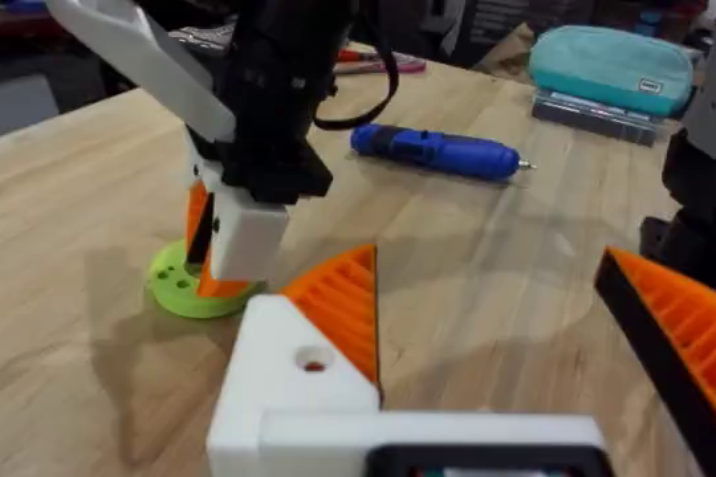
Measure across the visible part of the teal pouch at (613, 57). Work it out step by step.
Actual span ≈ 11.0 cm
Edge pixels: (603, 103), (620, 31)
Apparent span = √((620 − 603)² + (103 − 31)²) = 74 px
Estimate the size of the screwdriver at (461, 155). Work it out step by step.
Actual span ≈ 23.9 cm
Edge pixels: (352, 139), (534, 166)
Apparent span = √((534 − 352)² + (166 − 139)²) = 184 px
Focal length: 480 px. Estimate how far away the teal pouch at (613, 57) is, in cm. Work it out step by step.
Depth = focal length × actual span ÷ apparent span = 480 × 11.0 ÷ 74 = 71.4 cm
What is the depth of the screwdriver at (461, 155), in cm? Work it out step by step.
Depth = focal length × actual span ÷ apparent span = 480 × 23.9 ÷ 184 = 62.3 cm
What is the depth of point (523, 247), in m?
0.493
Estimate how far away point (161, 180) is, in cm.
51.4
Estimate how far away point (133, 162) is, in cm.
54.0
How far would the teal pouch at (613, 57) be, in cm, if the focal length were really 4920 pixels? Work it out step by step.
Depth = focal length × actual span ÷ apparent span = 4920 × 11.0 ÷ 74 = 731.4 cm
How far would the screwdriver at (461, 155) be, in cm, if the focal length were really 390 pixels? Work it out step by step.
Depth = focal length × actual span ÷ apparent span = 390 × 23.9 ÷ 184 = 50.7 cm
